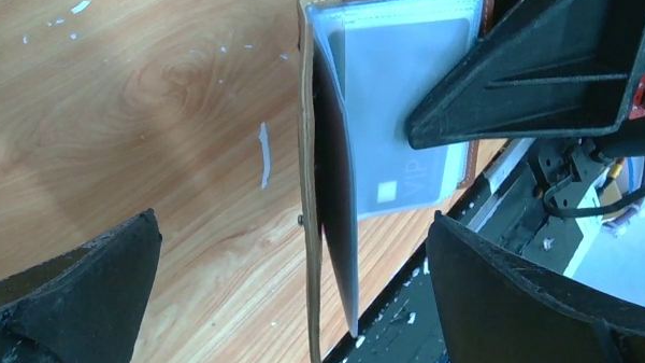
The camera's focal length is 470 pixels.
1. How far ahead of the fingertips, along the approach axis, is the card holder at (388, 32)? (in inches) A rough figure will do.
Approximately 2 inches.
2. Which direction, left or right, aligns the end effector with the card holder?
Right.
